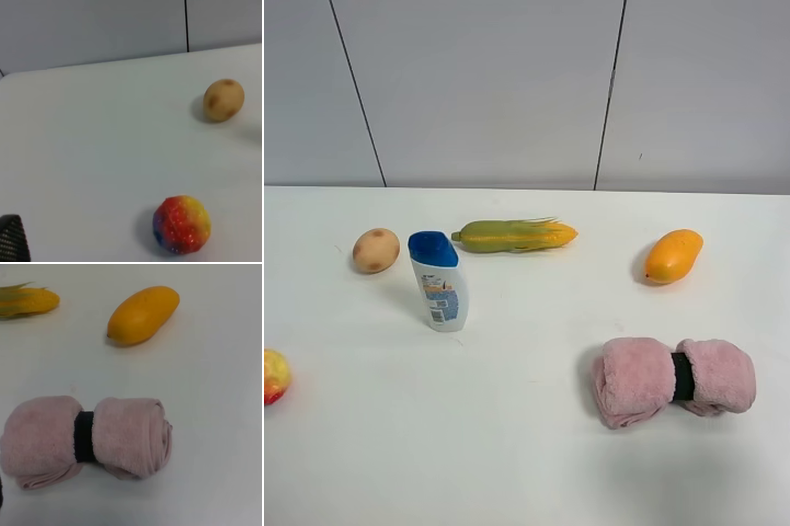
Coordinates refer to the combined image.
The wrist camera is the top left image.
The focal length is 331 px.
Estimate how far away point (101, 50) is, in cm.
70.6
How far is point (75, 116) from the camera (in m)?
0.608
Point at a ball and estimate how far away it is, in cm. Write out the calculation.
Pixel: (182, 224)
Edge pixels: (153, 228), (210, 221)
Span in pixels = √((210 − 153)² + (228 − 221)²) = 57 px
Physical span ≈ 6.8 cm
Depth = focal length × physical span / span in pixels = 331 × 6.8 / 57 = 39.5 cm
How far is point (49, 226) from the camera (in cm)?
44.7
